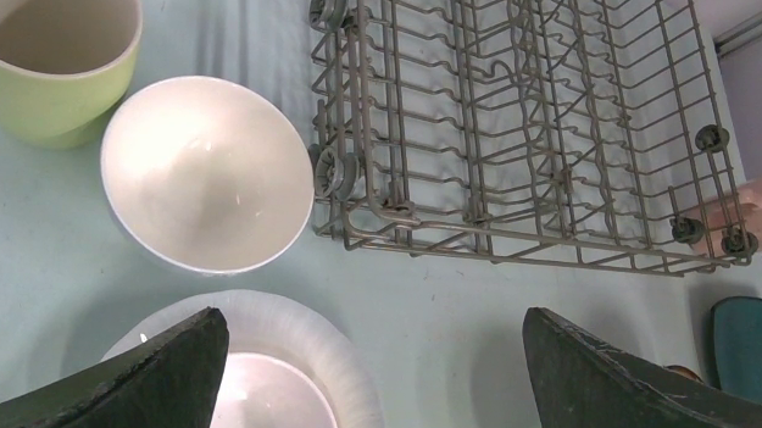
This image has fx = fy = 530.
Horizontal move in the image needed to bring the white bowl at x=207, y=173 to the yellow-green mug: left.
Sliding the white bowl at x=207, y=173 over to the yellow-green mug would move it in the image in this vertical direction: up.
